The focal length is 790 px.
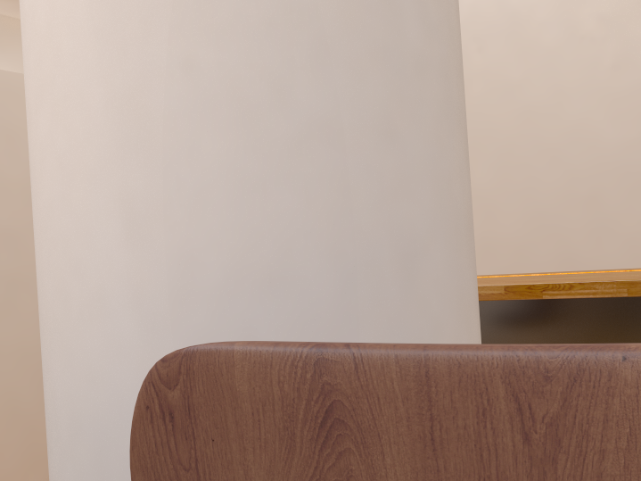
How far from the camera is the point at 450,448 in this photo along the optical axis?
1.16ft

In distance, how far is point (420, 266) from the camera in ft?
2.11

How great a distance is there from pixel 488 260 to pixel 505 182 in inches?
20.1

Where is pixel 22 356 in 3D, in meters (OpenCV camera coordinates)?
(-0.94, 0.37, 2.52)

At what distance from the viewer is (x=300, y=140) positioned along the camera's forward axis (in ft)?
1.97

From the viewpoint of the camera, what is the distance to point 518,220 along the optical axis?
4.98 metres

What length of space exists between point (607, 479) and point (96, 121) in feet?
1.52

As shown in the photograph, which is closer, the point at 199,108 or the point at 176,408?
the point at 176,408

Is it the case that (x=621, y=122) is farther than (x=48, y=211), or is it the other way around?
(x=621, y=122)

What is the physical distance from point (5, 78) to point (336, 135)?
7.27 ft

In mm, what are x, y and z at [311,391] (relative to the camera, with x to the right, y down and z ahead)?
(-4, 75, 394)

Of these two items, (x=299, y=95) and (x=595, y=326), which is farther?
(x=595, y=326)

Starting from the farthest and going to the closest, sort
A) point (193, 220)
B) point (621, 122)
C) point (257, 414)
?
point (621, 122), point (193, 220), point (257, 414)

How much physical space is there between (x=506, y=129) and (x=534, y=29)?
24.9 inches

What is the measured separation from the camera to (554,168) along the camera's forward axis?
15.9 feet

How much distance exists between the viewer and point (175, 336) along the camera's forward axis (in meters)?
0.60

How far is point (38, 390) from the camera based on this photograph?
8.39 feet

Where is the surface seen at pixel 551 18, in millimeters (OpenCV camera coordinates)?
(1421, -1366, 4837)

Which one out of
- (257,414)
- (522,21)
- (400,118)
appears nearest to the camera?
(257,414)

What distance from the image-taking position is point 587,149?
4.73 meters

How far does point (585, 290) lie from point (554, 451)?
2060 millimetres

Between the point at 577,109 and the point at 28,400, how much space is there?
11.8ft

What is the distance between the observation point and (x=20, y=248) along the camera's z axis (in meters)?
2.54
